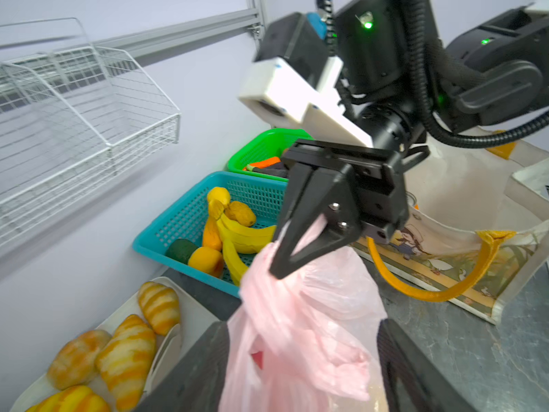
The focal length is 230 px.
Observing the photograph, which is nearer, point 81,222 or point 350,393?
point 350,393

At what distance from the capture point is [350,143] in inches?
6.44

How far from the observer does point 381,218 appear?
166mm

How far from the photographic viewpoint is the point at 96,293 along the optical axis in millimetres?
490

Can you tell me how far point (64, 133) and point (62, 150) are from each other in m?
0.025

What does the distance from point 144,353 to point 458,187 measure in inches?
24.01

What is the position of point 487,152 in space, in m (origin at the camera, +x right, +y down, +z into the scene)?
(0.357, -0.084, 0.348)

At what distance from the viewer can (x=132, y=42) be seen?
1.375ft

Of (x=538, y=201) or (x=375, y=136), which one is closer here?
(x=375, y=136)

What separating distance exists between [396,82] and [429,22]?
0.132 feet

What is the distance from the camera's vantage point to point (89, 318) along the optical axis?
488mm

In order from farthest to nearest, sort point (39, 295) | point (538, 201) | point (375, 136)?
point (39, 295) > point (538, 201) > point (375, 136)

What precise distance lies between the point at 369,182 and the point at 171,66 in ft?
1.725

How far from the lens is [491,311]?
0.346 meters

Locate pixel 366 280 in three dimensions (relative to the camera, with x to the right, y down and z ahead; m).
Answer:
(0.077, 0.057, 0.185)

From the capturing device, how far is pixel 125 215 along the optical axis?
506 mm

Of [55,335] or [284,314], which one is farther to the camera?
[55,335]

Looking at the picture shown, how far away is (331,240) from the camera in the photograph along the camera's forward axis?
174mm

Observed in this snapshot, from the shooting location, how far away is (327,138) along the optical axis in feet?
0.556

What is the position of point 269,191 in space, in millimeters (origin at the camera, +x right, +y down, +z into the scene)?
(-9, -33, 563)

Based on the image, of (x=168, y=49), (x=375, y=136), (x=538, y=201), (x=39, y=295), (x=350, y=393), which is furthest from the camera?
(x=168, y=49)

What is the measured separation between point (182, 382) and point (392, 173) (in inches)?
5.41

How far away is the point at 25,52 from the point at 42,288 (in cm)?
33.2
